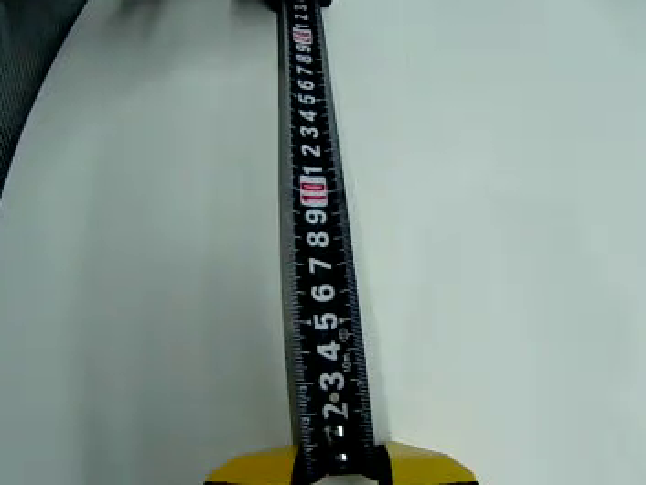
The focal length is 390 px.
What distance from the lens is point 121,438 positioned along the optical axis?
12.5 cm

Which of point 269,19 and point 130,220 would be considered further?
point 269,19

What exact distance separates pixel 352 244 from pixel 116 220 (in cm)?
10.8

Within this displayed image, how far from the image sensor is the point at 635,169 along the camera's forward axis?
6.24 inches

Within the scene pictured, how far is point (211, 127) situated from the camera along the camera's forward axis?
0.177m

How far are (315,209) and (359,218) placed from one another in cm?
2.0

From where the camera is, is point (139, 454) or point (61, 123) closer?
point (139, 454)

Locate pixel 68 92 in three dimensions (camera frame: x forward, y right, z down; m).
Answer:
(0.201, -0.166, -0.101)

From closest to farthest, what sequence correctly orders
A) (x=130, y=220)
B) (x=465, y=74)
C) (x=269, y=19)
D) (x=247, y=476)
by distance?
(x=247, y=476) → (x=130, y=220) → (x=465, y=74) → (x=269, y=19)

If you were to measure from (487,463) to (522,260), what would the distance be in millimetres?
81

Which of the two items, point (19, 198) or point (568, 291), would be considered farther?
point (19, 198)

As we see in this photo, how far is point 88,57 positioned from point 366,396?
271mm

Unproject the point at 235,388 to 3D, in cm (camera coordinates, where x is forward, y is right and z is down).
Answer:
(13.1, -3.2, 5.3)

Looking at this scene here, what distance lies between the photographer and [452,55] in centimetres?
18.9

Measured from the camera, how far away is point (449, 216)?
0.500 feet

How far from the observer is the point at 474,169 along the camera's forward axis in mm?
160

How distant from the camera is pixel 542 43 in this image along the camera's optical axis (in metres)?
0.195

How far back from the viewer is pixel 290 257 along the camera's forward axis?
5.43 inches

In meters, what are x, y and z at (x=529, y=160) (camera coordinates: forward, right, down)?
(0.161, 0.096, -0.040)

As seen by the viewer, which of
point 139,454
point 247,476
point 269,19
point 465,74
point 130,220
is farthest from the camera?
point 269,19

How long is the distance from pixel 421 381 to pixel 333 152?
0.096 metres

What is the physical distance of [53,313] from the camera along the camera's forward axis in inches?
5.73

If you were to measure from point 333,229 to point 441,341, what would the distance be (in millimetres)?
57
